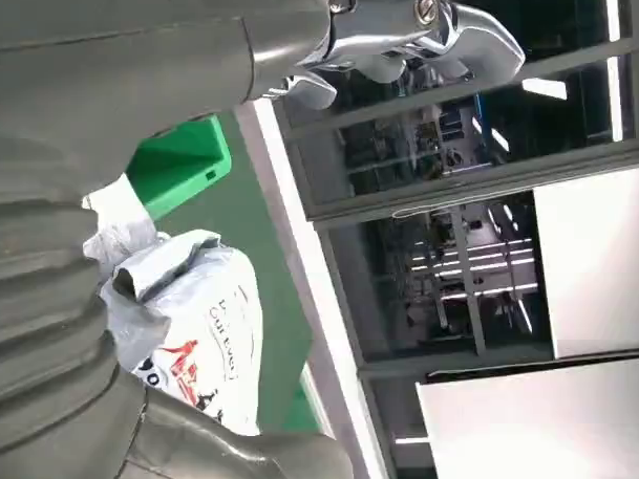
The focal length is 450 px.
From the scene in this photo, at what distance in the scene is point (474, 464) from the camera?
256.0 centimetres

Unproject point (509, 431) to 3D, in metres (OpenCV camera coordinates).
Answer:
(1.058, 1.071, 2.479)

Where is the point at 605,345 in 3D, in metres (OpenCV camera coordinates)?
(1.464, 0.543, 2.269)

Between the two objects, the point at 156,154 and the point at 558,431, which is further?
the point at 558,431

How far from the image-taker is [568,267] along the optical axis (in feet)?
7.402

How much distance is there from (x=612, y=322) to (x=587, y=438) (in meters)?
0.662

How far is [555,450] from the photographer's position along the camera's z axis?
2.422m

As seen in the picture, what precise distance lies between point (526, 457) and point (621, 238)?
4.264 feet

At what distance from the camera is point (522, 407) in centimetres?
244.1

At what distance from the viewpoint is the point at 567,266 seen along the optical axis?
2.257 metres

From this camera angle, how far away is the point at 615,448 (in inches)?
91.90

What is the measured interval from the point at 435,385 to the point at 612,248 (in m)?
1.164

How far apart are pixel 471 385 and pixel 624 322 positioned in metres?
0.836

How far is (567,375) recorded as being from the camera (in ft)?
7.715

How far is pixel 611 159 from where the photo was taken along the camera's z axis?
215.6cm
